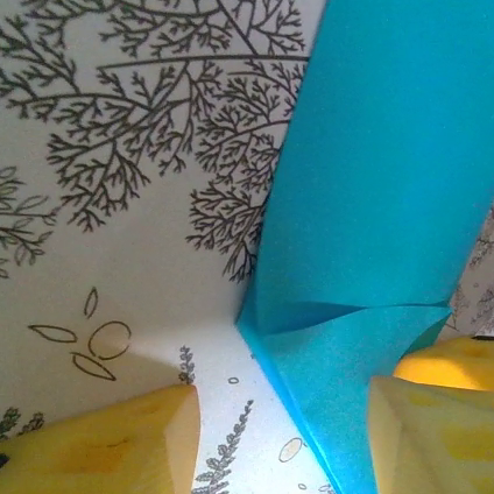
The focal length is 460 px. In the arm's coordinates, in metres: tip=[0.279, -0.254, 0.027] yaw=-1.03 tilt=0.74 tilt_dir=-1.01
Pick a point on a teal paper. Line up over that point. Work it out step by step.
Teal paper: at (437, 48)
Spot straight below the gripper: (246, 373)
Error right in the image ≈ 0.057 m
Error up in the image ≈ 0.065 m
Image right, in the arm's axes = (cos(yaw), sin(yaw)) = (cos(-1.03), sin(-1.03)) = (0.515, -0.857)
Image up, in the arm's axes = (-sin(yaw), cos(yaw)) = (0.857, 0.515)
Move = error right * image right + error up * image up = 0.057 * (0.515, -0.857) + 0.065 * (0.857, 0.515) = (0.085, -0.015) m
Target = tip + move = (0.279, -0.254) + (0.085, -0.015) = (0.364, -0.269) m
Distance to move = sqrt(0.085^2 + (-0.015)^2) = 0.086 m
Lined up before moving (within 0.02 m)? 0.086 >= 0.02, so no
